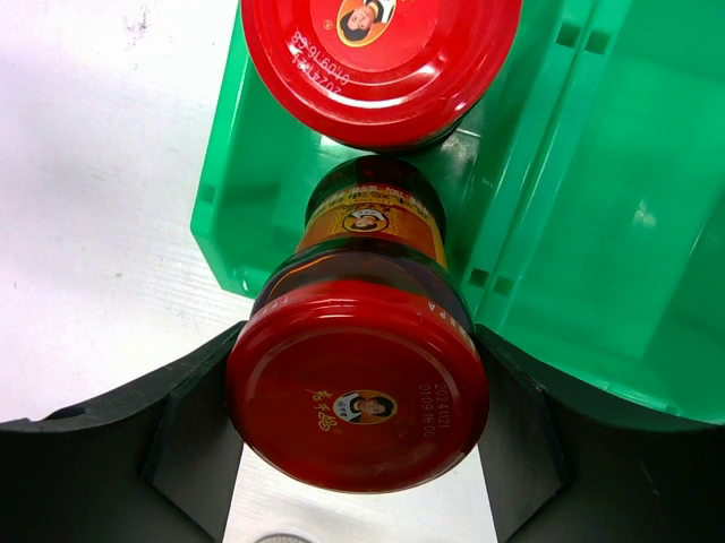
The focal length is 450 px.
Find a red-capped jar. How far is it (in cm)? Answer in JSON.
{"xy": [358, 389], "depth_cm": 10.6}
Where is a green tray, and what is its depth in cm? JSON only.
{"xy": [580, 180], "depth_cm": 22.8}
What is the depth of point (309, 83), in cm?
10.6
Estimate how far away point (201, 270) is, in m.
0.269
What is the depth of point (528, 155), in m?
0.158
